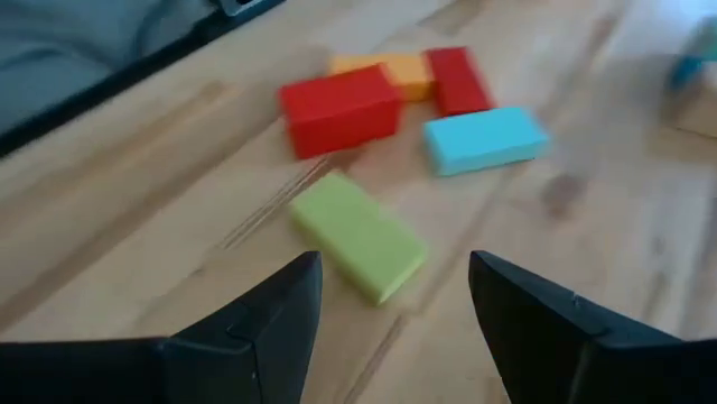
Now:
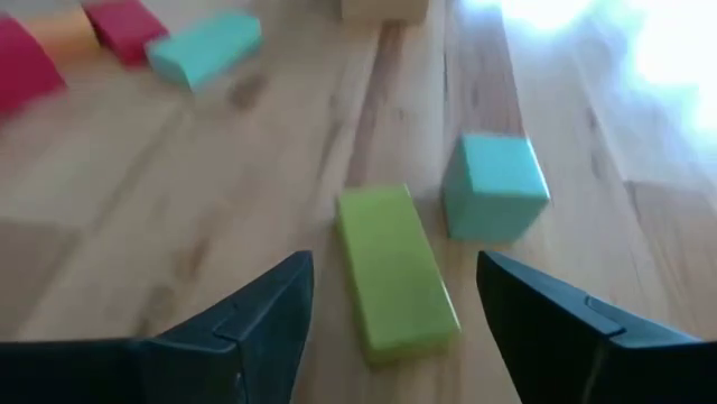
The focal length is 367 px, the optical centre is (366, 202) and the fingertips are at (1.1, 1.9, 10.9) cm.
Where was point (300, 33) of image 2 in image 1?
[620, 131]
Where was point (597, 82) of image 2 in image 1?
out of view
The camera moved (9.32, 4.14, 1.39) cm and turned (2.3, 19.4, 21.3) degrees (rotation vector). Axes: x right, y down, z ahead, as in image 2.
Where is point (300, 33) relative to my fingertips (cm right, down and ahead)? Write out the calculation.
In image 1: (620, 131)
Lens distortion: small
Without the rotation = (620, 131) rotated by (-2.3, -19.4, -21.3) degrees = (435, 101)
Shift in x = 435 − 300 = 135 px
Pixels from centre = 435 − 366 = 69 px
Depth = (focal length × move right − pixels from centre × move ahead) / shift = (367 × 9.32 − 69 × 1.39) / 135 = (3420.44 − 95.91) / 135 = 3324.53 / 135 = 24.6 cm
Right of the camera = (x − centre x) × depth / focal length = (300 − 366) × 24.6 / 367 = -4.4 cm
Down from the camera = (y − centre y) × depth / focal length = (33 − 202) × 24.6 / 367 = -11.3 cm
From the fingertips = (right, down, depth) − fingertips = (-4.4, -11.3, 24.6) − (1.1, 1.9, 10.9) = (-5.5, -13.2, 13.7) cm
If I closed now, would that point be between the fingertips? no
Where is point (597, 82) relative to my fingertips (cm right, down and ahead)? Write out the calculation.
In image 1: out of view, so can't triangulate
Depth ≈ 22.8 cm
Right of the camera ≈ 14.5 cm
Down from the camera ≈ -7.5 cm
From the fingertips = (right, down, depth) − fingertips = (14.5, -7.5, 22.8) − (1.1, 1.9, 10.9) = (13.4, -9.4, 11.9) cm
If I closed now, would that point be between the fingertips? no
